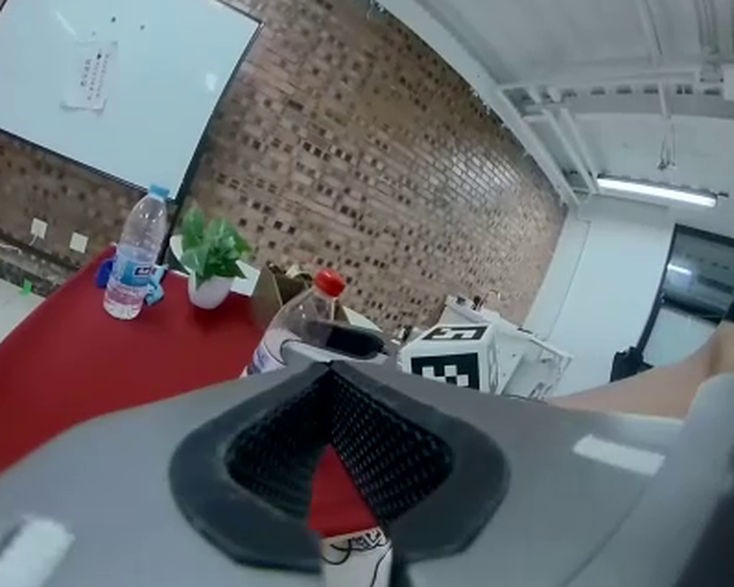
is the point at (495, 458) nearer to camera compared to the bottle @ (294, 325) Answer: yes
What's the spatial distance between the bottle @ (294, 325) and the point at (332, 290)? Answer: around 55 millimetres
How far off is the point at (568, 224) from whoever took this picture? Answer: around 3364 millimetres
